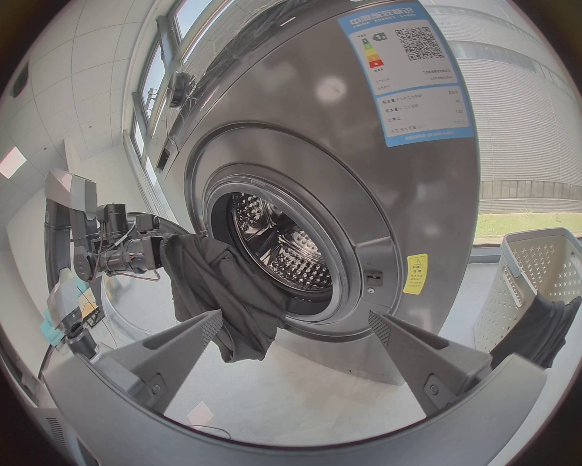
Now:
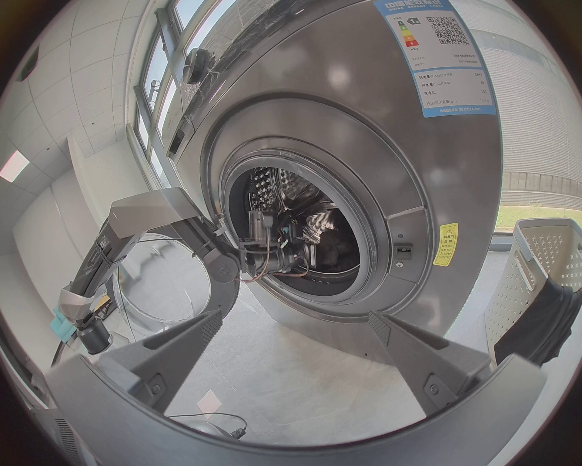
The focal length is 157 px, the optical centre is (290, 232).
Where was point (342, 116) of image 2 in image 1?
[307, 147]
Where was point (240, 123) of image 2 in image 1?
[217, 148]
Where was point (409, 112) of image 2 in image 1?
[372, 142]
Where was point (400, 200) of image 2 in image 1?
[367, 230]
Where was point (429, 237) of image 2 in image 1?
[398, 266]
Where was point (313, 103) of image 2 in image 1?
[279, 134]
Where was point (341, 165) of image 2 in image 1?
[308, 195]
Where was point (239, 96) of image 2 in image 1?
[215, 123]
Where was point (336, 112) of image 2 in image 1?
[301, 142]
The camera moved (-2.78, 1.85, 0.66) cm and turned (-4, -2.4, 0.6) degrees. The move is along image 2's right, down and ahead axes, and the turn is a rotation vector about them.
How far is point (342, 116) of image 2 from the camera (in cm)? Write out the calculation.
Same point in image 1: (307, 147)
Lens distortion: too large to triangulate
Estimated depth ≈ 11.8 cm
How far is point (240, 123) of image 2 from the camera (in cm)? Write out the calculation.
Same point in image 1: (217, 148)
Lens distortion: too large to triangulate
Estimated depth ≈ 18.0 cm
